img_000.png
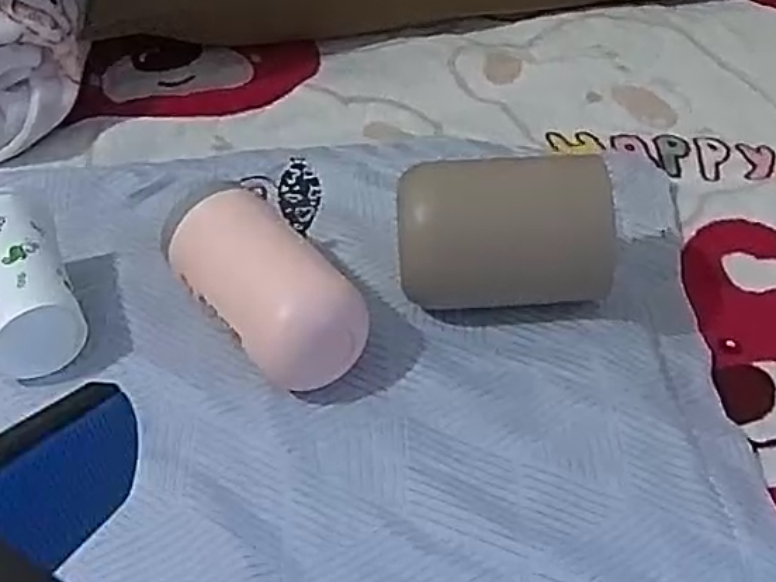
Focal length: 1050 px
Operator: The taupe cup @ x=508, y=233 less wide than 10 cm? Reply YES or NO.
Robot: YES
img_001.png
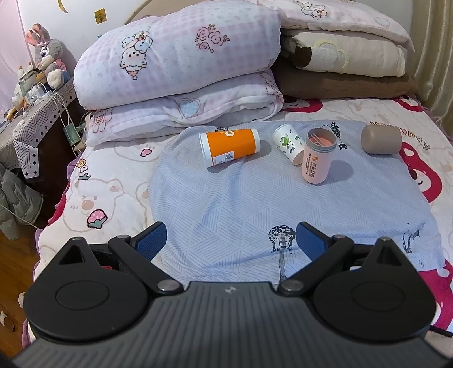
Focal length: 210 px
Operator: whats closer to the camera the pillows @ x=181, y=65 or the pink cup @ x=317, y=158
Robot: The pink cup, it seems.
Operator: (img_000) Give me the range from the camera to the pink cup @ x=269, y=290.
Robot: 47.4 cm or so.
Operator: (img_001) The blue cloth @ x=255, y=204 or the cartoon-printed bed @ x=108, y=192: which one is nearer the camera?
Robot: The blue cloth.
